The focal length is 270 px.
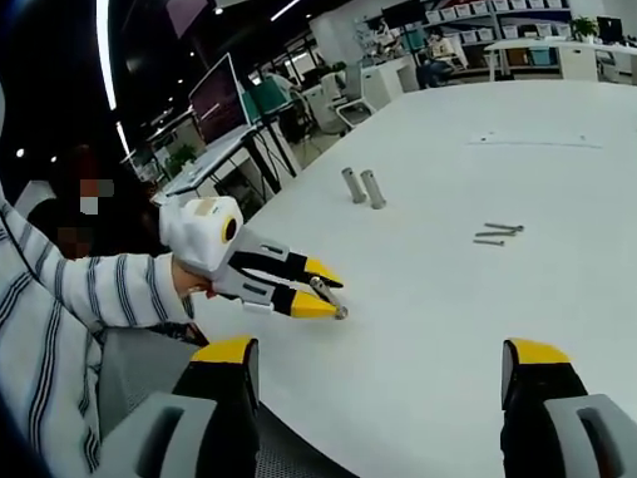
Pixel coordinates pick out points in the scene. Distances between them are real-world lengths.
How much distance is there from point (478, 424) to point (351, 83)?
9.094ft

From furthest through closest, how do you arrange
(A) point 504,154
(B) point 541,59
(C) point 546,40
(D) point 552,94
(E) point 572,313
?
(B) point 541,59, (C) point 546,40, (D) point 552,94, (A) point 504,154, (E) point 572,313

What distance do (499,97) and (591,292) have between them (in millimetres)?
726

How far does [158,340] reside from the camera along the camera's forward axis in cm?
31.4

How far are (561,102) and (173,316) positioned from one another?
37.18 inches

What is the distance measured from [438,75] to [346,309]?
161.74 inches

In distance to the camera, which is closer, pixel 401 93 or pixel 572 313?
pixel 572 313

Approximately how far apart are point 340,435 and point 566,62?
9.883ft

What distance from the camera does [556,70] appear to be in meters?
2.329

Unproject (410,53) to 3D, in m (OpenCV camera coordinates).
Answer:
(1.234, -2.731, 3.037)

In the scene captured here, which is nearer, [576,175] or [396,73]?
[576,175]

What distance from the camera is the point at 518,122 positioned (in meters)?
0.435

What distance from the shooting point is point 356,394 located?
0.220 m

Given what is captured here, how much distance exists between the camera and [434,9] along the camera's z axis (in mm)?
3249

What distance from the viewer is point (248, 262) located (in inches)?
11.49

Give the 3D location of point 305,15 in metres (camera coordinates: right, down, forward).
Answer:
(-0.579, -4.998, 4.477)

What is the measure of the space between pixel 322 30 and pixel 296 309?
6.502 metres

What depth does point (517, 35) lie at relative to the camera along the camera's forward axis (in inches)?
99.69

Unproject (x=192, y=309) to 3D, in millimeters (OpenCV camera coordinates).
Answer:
(-162, 88, 302)

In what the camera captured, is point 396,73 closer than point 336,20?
Yes

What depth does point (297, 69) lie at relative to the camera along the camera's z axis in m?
4.871

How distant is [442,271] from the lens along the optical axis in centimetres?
27.6

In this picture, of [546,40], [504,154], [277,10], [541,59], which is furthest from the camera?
[277,10]
